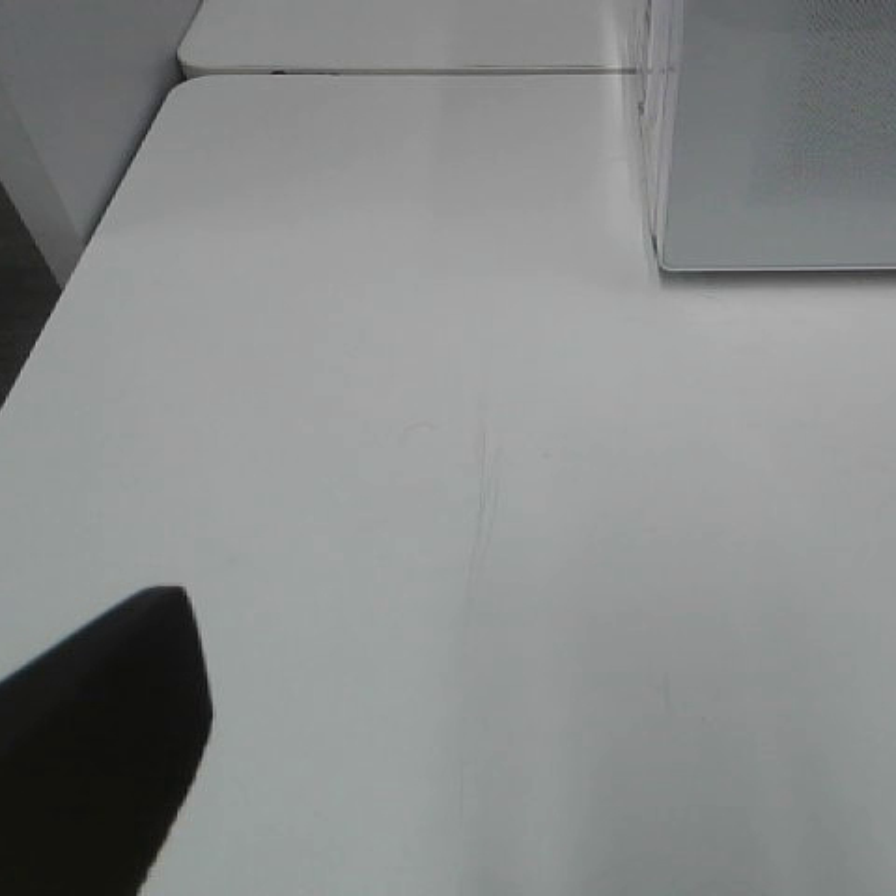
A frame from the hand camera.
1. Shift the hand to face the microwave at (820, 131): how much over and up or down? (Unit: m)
0.126 meters to the right, 0.037 meters up
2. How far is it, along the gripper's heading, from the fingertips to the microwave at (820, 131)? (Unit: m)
roughly 0.376 meters
